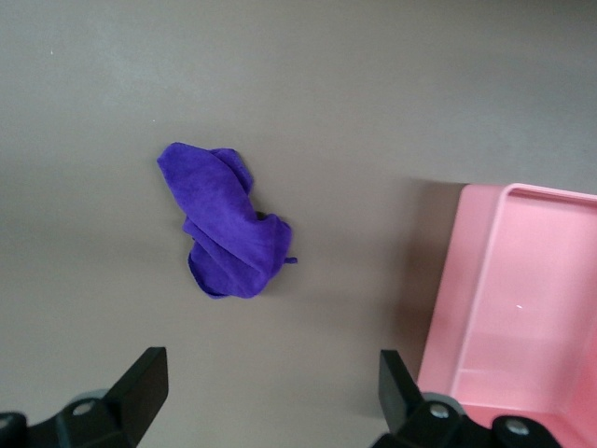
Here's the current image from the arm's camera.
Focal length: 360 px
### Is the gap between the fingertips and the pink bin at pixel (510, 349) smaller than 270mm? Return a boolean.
False

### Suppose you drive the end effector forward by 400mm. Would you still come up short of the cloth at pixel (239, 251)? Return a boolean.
False

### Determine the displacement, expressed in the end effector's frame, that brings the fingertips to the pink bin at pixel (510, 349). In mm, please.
Right 297mm, down 144mm and forward 302mm

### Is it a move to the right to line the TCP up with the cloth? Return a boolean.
False

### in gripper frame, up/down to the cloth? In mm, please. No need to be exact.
Up 7mm

